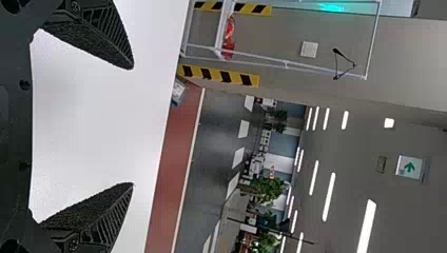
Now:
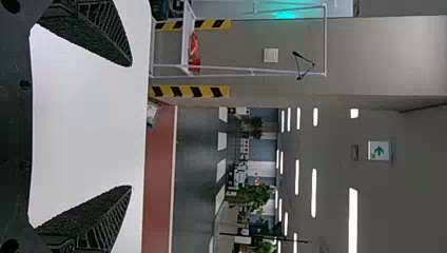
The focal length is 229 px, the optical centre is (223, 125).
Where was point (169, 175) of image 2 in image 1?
[187, 155]
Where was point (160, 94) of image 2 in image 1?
[190, 74]
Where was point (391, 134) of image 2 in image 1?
[428, 152]
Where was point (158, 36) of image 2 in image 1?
[196, 15]
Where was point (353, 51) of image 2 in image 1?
[403, 56]
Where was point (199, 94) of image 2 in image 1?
[228, 80]
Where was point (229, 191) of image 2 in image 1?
[243, 179]
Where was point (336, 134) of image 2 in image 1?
[365, 141]
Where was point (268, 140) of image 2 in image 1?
[290, 136]
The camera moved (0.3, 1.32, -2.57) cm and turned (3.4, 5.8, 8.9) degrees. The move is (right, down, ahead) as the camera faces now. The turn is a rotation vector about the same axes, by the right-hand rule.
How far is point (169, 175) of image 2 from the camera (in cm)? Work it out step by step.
In image 1: (187, 155)
Lens distortion: small
With the camera's turn undone = (187, 155) rotated by (-3.4, -5.8, -8.9) degrees = (169, 177)
Shift in y = 177 - 175 = 2 px, too small to triangulate
Depth ≈ 288.1 cm
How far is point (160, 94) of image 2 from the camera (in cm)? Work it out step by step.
In image 1: (190, 74)
Lens distortion: small
With the camera's turn undone = (190, 74) rotated by (-3.4, -5.8, -8.9) degrees = (160, 95)
Shift in y = 95 - 94 = 1 px, too small to triangulate
Depth ≈ 214.5 cm
